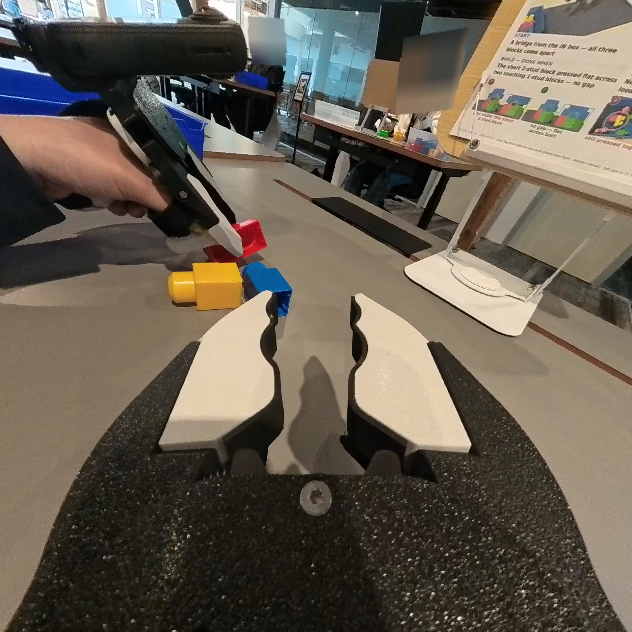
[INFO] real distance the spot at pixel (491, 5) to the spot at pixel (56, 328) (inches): 205.3
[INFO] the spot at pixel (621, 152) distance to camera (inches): 10.9
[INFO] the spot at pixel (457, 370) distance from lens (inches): 3.2
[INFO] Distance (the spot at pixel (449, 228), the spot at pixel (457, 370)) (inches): 147.0
